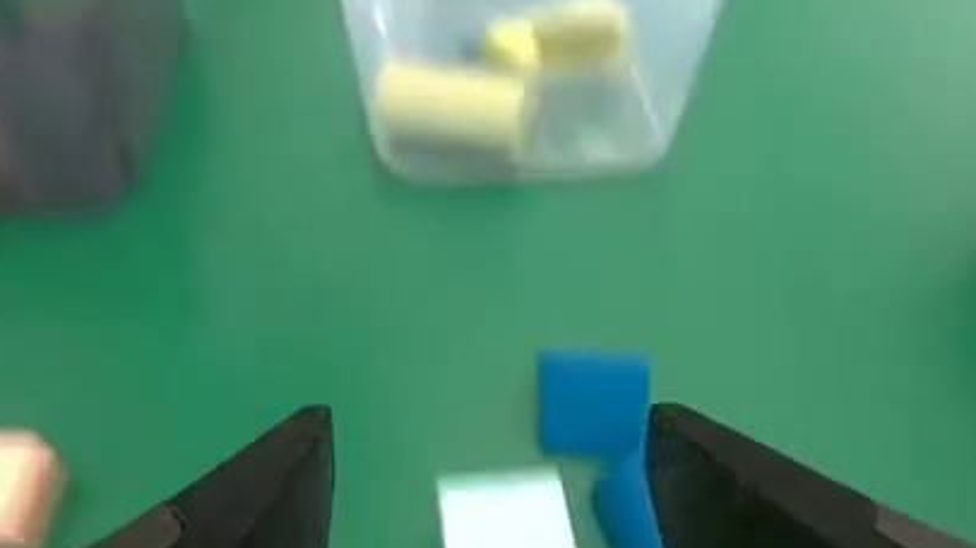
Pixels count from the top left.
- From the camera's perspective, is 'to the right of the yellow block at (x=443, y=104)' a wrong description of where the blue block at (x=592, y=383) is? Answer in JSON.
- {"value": "no"}
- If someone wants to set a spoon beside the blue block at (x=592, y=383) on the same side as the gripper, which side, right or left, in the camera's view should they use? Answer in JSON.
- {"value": "left"}
